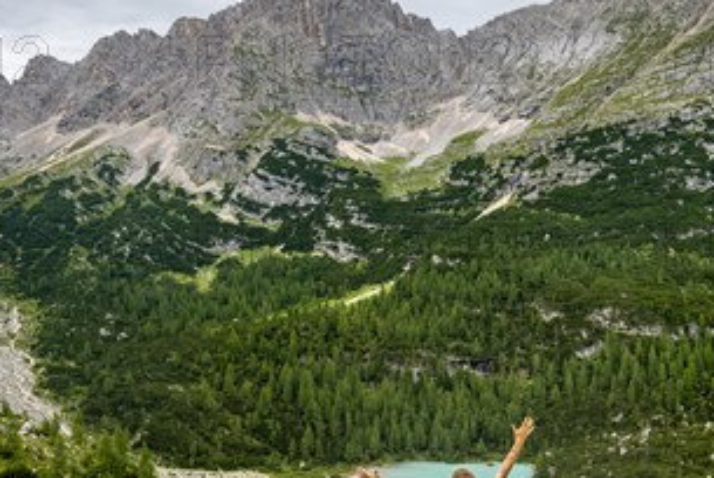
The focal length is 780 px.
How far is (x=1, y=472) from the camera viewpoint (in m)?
43.4

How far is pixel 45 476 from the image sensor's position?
149ft

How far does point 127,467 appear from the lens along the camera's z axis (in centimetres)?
5488

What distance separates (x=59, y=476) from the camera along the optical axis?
4637 centimetres

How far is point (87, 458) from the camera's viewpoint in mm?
53702
